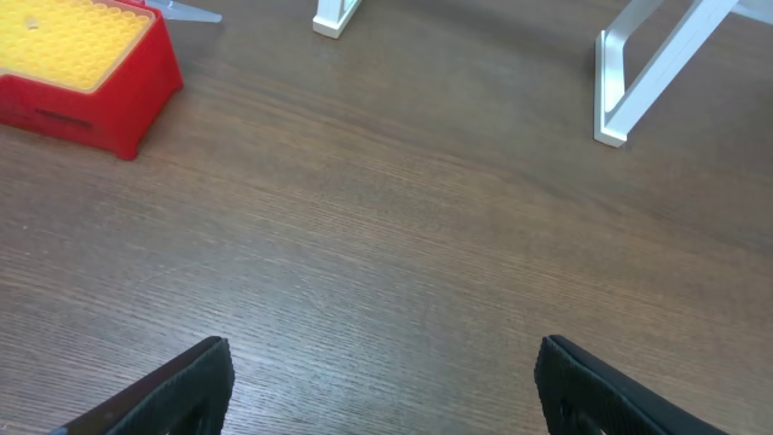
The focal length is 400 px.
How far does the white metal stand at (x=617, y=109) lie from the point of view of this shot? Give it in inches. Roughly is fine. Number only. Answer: 14
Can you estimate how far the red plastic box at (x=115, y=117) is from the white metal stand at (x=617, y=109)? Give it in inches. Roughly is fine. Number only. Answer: 15
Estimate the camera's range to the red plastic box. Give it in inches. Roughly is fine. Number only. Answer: 10
